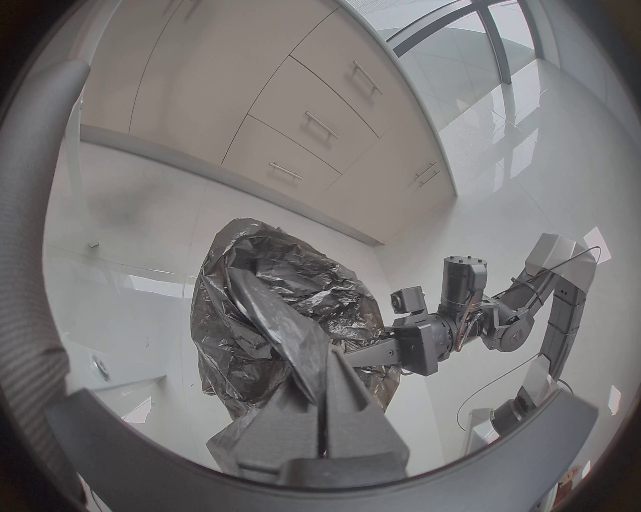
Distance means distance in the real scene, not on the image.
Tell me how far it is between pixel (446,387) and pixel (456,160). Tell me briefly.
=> ~1.648 metres
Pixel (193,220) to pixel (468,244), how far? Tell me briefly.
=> Just about 1.456 metres.
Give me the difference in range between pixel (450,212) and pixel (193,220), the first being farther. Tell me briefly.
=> About 0.526 metres further away.
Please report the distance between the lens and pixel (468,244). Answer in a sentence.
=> Its depth is about 0.908 metres.
